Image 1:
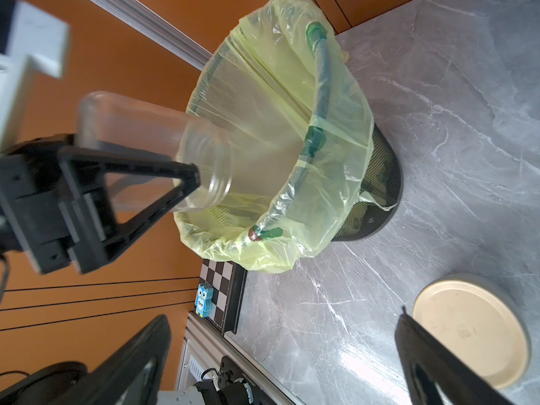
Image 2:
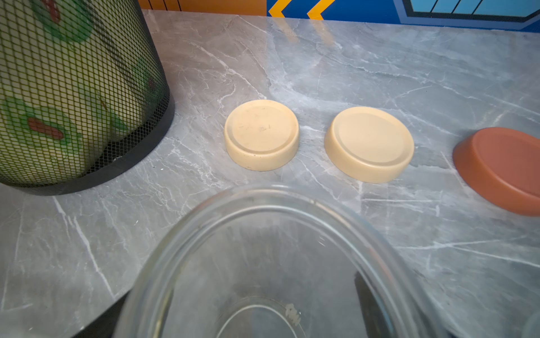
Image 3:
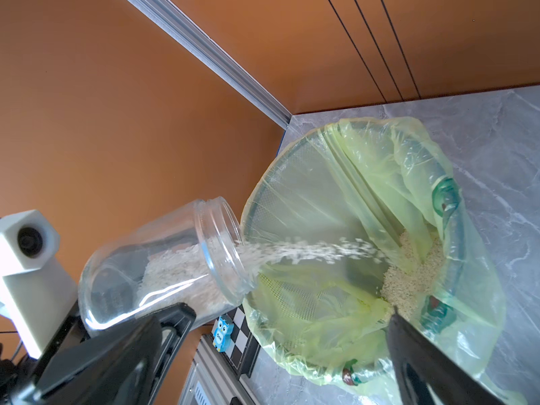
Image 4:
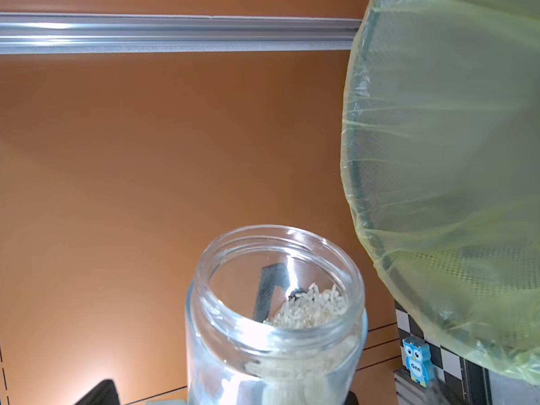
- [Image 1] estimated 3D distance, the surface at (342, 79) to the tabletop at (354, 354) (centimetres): 38.5
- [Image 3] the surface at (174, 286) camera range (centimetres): 15.5
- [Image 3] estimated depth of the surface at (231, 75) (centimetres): 64.3
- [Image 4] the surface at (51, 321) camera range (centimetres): 52.1
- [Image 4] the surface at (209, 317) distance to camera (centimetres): 12.8
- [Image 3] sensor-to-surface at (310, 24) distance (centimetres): 43.1
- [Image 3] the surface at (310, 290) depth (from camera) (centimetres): 34.1
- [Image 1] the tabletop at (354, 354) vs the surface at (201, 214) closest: surface at (201, 214)
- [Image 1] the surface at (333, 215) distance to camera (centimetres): 17.2
